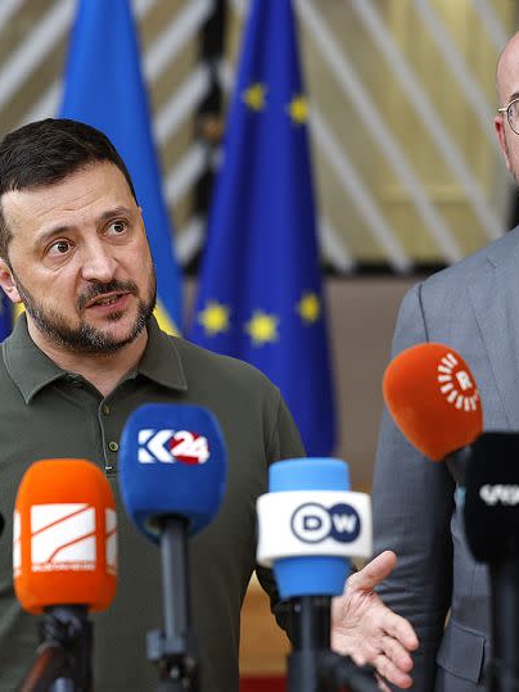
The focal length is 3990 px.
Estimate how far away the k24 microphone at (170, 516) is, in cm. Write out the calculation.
Edges: (171, 404), (171, 691)
Actual size across the line of sight ≈ 17.7 cm
Apparent size = 691 − 404 = 287 px
Distance = focal length × actual size ÷ apparent size = 3990 × 17.7 ÷ 287 = 246.1 cm
